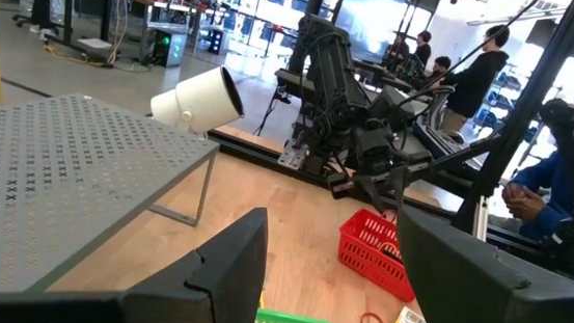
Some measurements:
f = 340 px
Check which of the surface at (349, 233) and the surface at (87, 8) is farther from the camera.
surface at (87, 8)
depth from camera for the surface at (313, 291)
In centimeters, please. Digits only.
45.5
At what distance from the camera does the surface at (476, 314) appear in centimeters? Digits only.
6.5
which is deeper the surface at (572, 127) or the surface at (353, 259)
surface at (572, 127)
